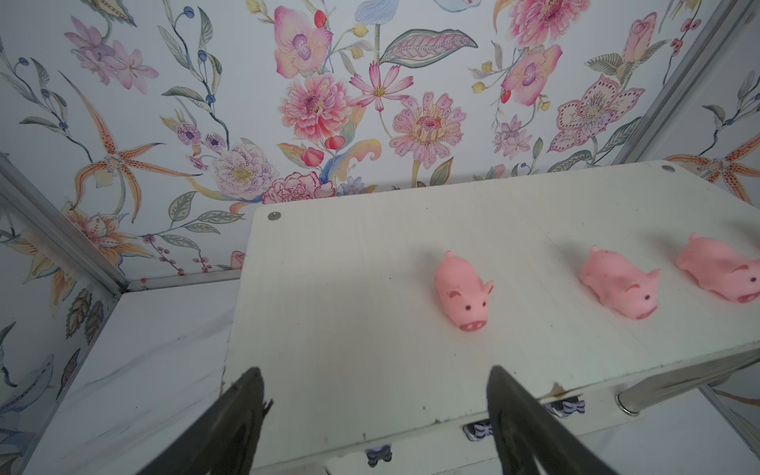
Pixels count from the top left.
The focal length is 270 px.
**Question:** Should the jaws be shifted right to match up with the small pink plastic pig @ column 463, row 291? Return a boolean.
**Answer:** True

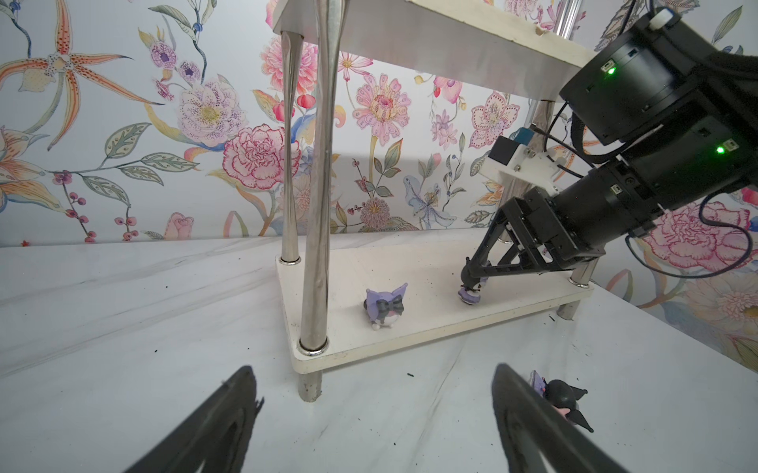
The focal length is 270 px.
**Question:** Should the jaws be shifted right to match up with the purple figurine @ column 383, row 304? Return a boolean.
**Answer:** True

